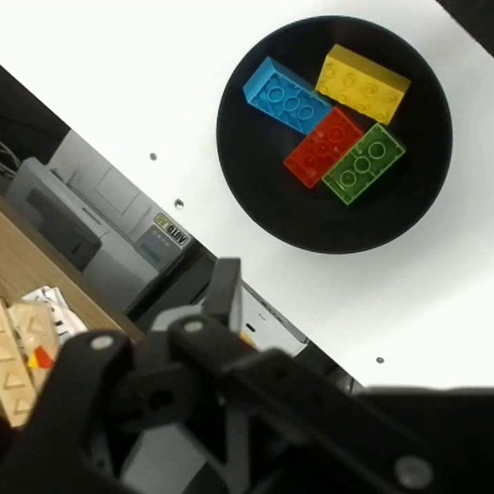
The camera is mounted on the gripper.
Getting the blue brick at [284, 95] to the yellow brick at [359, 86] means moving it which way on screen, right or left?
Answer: right
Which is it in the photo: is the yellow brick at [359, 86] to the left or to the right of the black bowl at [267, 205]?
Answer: right
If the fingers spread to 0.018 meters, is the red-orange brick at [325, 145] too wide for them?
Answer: Yes
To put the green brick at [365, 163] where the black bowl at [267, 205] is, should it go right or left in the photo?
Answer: left
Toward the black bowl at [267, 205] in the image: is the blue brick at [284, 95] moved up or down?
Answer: down
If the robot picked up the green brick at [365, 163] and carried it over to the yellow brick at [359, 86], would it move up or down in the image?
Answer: up
